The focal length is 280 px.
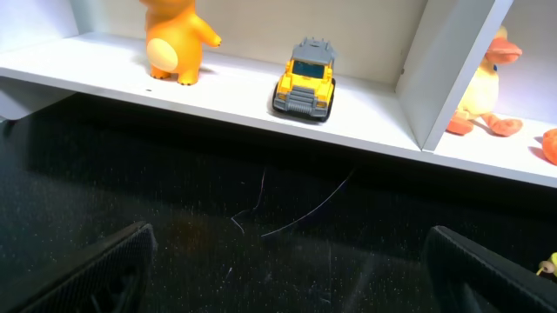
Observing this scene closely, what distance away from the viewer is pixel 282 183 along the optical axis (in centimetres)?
36.6

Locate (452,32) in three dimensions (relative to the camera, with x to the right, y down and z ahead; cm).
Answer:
(17.5, -12.1, 27.0)

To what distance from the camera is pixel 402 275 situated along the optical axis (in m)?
0.272

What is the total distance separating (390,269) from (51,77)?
1.402 feet

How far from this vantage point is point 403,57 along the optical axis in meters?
0.409

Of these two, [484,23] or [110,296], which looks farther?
[484,23]

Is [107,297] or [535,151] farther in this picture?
[535,151]

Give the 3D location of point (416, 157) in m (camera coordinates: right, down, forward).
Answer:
(0.149, 0.001, 0.290)

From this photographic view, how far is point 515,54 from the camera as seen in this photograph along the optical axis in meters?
0.298

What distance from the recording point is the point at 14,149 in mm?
361

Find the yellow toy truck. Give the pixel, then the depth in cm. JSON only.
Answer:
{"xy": [306, 78], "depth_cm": 28.5}

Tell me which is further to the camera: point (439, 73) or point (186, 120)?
point (186, 120)

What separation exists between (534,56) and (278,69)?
333 millimetres

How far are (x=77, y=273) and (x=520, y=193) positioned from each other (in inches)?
20.99

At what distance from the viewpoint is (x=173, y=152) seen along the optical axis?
394 mm

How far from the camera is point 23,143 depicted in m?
0.371

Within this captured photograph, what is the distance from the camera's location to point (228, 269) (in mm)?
256

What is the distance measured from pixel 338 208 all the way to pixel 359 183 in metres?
0.064
